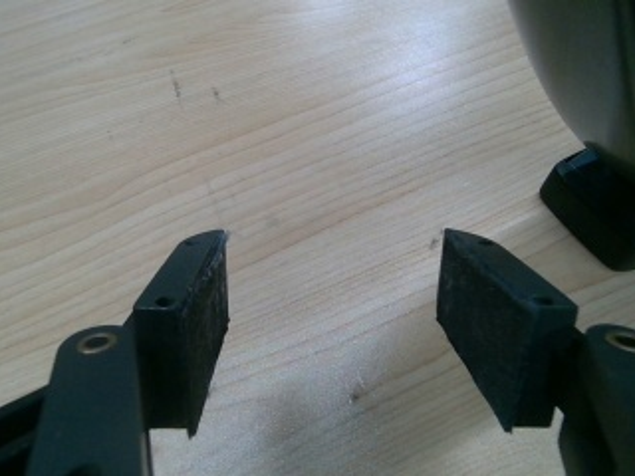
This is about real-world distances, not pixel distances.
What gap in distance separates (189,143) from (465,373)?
16.8cm

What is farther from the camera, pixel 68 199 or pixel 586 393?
pixel 68 199

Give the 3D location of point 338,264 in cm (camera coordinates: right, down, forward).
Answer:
(0.8, 1.1, 17.4)

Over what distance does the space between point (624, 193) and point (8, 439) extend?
0.192 m

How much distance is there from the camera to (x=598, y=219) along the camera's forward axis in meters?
0.160

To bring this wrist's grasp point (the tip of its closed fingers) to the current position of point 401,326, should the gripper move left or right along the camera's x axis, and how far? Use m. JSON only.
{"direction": "right", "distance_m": 0.028}

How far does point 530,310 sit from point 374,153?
0.470ft

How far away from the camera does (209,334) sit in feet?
0.292

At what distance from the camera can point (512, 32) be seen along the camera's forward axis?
9.93 inches

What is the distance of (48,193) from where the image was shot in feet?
0.691

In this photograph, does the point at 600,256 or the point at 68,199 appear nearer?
the point at 600,256

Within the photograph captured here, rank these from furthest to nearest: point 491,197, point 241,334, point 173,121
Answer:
point 173,121 > point 491,197 > point 241,334

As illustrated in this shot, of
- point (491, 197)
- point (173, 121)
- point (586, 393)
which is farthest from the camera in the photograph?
point (173, 121)

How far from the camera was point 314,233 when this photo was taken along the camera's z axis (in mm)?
184

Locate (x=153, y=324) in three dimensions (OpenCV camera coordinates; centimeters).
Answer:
(-2.8, 1.4, 7.1)

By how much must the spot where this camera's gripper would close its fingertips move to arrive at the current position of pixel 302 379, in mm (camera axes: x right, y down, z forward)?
(-8, 42, 35)

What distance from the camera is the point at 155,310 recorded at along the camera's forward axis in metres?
0.070

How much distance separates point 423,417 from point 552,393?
0.229 ft

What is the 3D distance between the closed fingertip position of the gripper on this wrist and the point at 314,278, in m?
0.058

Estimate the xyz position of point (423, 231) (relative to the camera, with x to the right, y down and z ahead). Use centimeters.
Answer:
(4.3, -0.3, 18.0)

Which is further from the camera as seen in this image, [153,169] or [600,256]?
[153,169]

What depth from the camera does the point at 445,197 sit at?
18.9 centimetres

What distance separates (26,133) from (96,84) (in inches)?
2.05

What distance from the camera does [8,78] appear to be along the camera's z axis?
274 millimetres

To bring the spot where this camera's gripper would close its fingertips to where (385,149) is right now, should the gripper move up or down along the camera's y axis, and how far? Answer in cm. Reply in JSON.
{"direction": "up", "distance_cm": 5.0}

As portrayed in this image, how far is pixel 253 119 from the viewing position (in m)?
0.229

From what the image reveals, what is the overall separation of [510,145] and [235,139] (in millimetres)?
133
